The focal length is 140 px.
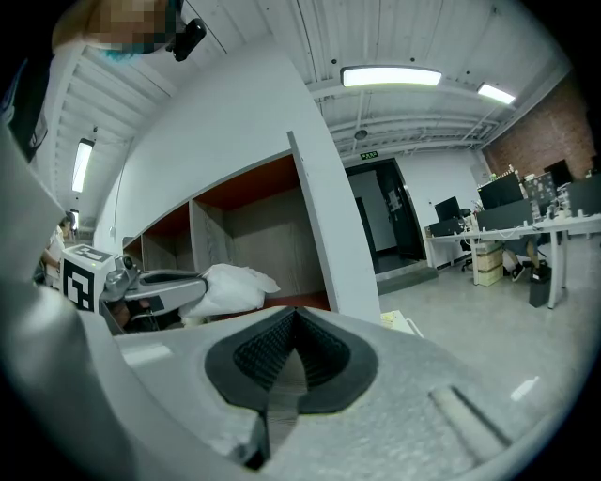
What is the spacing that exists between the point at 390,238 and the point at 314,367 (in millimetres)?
3350

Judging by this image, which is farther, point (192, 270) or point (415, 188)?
point (415, 188)

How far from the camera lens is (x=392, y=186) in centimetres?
265.6

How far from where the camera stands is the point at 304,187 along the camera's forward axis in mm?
207

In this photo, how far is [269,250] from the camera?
1.156 feet

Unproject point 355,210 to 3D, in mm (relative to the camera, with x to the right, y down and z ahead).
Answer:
(127, -64, 311)

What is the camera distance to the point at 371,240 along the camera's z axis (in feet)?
9.474

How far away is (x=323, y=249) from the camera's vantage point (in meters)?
0.197

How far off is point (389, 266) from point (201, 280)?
3.162m

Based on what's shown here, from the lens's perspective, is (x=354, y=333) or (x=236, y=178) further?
(x=236, y=178)

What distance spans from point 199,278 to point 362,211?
325.2cm

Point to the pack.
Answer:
(230, 284)

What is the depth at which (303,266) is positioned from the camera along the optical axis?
328 millimetres

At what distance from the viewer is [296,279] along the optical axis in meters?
0.330

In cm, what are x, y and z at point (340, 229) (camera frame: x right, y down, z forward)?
(9.1, -2.0, 31.4)

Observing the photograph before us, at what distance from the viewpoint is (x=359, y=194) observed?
2981 millimetres

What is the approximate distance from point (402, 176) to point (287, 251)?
3.247 m

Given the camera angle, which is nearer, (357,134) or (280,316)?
(280,316)
